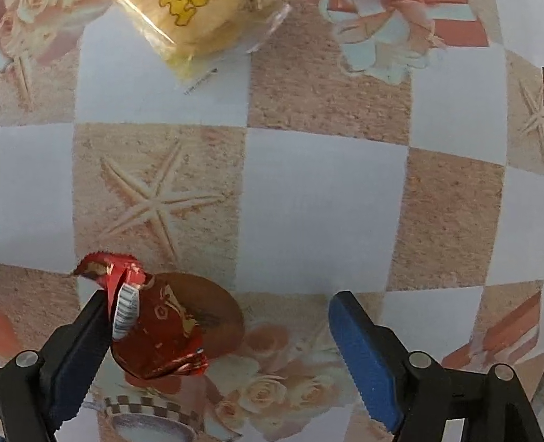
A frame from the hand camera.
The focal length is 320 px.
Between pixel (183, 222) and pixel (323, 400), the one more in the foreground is pixel (183, 222).
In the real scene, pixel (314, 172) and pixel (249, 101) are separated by 1.4 inches, point to point.
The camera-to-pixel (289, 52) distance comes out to 4.2 inches.
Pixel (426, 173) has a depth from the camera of 4.9 inches.
